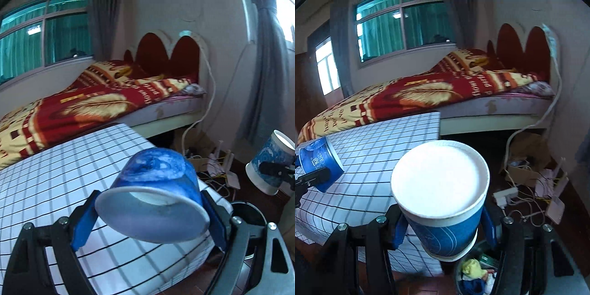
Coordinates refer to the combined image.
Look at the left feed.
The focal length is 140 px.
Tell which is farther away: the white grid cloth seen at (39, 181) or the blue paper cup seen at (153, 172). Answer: white grid cloth
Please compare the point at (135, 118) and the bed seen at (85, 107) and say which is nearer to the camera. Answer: bed seen at (85, 107)
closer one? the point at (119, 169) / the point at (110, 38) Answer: point at (119, 169)
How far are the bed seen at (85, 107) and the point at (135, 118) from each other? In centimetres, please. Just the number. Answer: 25.7
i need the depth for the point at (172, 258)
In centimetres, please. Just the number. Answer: 15.0
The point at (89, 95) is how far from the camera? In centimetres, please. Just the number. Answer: 74.5
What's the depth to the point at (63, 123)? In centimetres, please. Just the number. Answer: 49.0
